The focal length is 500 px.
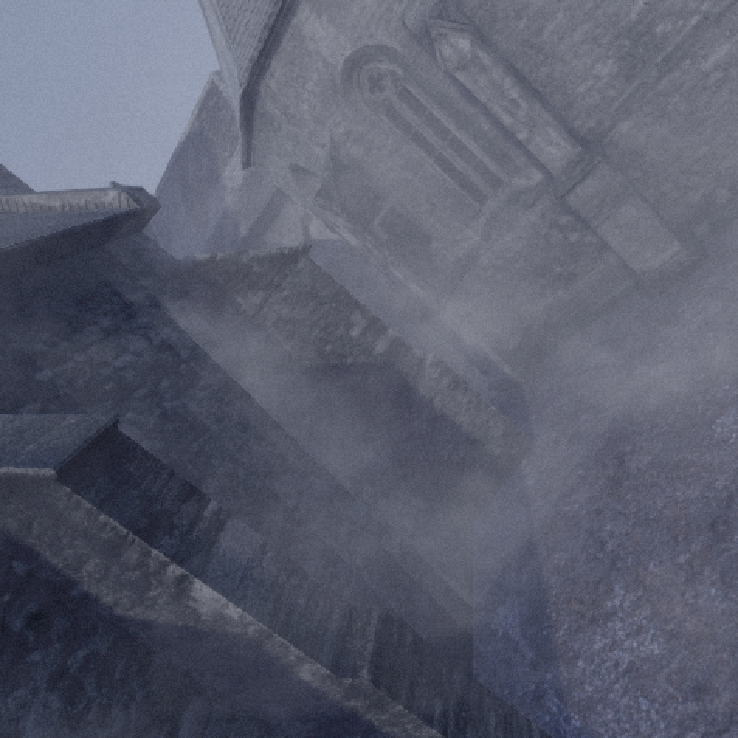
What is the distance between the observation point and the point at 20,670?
3019 millimetres

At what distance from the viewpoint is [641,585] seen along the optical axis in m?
4.90

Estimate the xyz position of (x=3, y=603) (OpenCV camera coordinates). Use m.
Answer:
(-2.59, 1.66, 3.21)

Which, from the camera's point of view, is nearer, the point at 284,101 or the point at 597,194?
the point at 597,194

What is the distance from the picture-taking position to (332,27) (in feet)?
29.4

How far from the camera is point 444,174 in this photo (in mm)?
9980

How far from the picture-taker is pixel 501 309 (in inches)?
408

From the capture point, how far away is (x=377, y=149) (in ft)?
32.1

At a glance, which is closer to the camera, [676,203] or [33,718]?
[33,718]

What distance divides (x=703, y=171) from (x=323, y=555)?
328 inches

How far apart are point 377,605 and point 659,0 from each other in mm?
9039

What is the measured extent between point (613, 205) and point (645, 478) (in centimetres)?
429

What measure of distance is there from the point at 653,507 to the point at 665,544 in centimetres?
53

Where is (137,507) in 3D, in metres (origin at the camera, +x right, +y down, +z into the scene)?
(-1.59, 0.95, 3.22)

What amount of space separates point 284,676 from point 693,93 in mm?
9432

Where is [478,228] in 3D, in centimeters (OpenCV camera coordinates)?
(209, -269, 1014)

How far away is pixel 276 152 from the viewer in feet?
36.2

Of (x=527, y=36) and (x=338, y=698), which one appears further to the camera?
(x=527, y=36)

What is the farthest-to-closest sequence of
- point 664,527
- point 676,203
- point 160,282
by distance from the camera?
1. point 676,203
2. point 160,282
3. point 664,527

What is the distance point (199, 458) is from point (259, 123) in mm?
7953

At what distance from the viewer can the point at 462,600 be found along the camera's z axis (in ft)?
21.4

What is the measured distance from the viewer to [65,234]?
18.2 feet

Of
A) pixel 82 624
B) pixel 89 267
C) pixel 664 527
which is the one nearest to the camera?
pixel 82 624
